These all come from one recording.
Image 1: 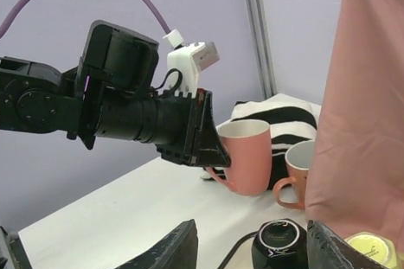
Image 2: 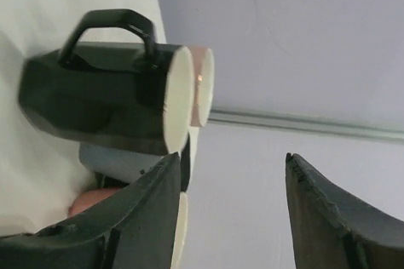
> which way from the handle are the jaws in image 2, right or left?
right
